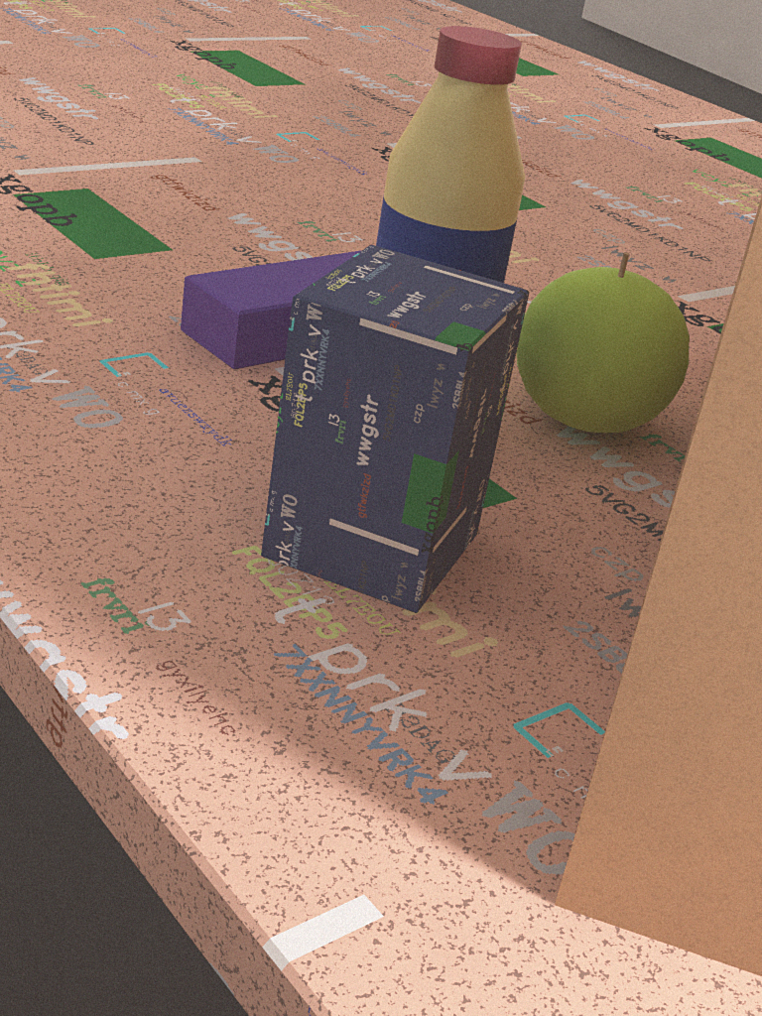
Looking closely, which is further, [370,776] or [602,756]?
[370,776]

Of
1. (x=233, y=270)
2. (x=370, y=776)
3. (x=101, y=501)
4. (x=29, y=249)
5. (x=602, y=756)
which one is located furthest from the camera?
(x=29, y=249)

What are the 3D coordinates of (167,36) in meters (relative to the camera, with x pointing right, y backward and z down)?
(-0.169, -1.096, -0.372)

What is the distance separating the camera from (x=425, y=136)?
507mm

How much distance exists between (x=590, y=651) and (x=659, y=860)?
12.3 centimetres

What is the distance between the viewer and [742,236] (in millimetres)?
869

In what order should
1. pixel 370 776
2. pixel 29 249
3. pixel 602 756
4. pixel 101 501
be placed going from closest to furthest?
pixel 602 756, pixel 370 776, pixel 101 501, pixel 29 249

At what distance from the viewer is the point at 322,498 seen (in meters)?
0.456

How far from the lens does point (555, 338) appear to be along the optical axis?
56.3 cm

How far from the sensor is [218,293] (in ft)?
1.962

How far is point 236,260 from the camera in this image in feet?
2.326

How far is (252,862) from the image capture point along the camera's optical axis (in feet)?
1.164

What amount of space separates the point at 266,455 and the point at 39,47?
603mm

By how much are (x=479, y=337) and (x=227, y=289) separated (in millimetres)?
211

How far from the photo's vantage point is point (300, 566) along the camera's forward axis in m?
0.471

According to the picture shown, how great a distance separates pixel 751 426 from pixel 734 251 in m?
0.591

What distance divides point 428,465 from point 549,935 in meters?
0.150

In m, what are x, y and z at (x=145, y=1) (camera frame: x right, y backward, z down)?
(-0.202, -1.191, -0.434)

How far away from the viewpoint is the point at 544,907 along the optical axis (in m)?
0.356

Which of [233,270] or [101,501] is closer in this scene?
[101,501]

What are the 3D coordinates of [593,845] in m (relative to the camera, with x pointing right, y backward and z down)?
(0.053, -0.345, 0.084)

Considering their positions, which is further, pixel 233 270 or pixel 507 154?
pixel 233 270

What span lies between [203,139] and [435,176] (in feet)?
1.347
